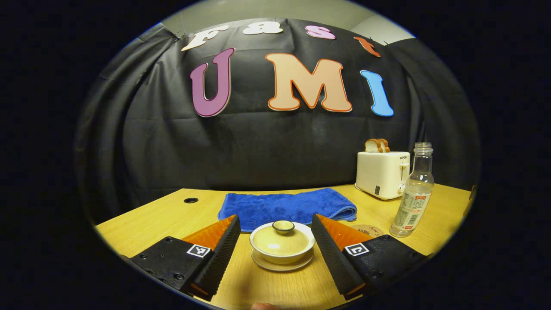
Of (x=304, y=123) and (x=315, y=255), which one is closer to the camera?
(x=315, y=255)

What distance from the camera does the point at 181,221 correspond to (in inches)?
9.47

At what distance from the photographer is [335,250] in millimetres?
68

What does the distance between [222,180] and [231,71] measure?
0.51 m

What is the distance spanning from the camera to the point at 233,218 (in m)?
0.14

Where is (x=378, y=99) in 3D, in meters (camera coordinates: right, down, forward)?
(0.495, -0.318, 0.458)

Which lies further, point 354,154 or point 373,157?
point 354,154

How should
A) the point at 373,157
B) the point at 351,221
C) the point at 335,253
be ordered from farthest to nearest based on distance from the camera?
the point at 373,157, the point at 351,221, the point at 335,253

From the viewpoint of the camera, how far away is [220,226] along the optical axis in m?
0.11

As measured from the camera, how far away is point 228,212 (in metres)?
0.28

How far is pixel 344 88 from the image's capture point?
45.5cm

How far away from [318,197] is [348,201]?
95 millimetres

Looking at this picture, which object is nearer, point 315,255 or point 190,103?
point 315,255

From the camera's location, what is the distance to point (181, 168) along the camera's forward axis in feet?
1.65

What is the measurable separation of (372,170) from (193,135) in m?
0.68

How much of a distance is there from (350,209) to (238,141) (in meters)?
0.43

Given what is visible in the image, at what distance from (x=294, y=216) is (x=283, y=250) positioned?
14.8cm

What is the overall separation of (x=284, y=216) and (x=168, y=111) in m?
0.68

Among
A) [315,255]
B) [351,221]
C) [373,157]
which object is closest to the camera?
[315,255]

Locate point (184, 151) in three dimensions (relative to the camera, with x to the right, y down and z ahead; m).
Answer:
(-0.378, -0.032, 0.495)

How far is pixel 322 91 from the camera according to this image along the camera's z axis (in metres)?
0.46

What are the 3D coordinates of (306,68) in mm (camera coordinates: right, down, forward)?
(133, -418, 441)

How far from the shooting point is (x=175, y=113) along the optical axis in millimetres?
473
